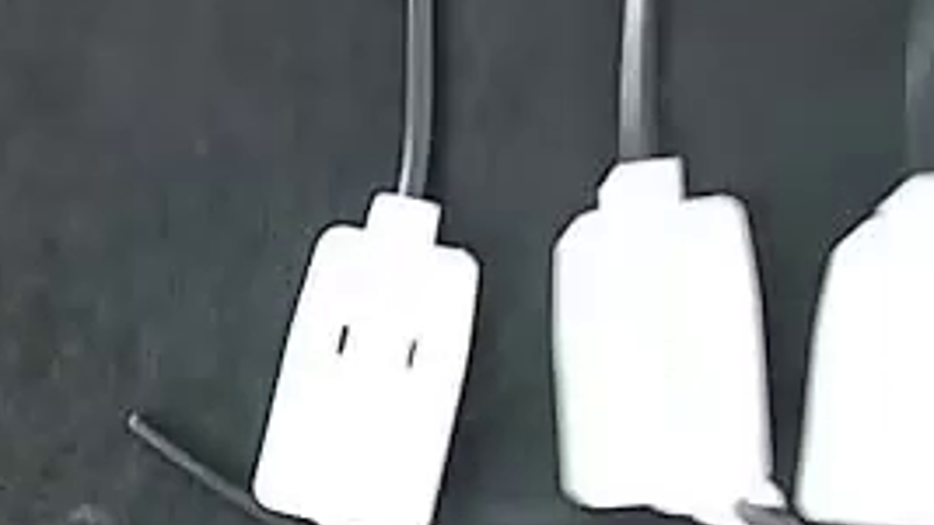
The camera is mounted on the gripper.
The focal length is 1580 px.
In the real world, how wide is the white plug at (659, 299), in millimetres? Roughly is fine. Answer: 35 millimeters
I'm curious how long the white plug at (659, 299) is. Report lengths in millimetres. Roughly is fine. Answer: 60 millimeters
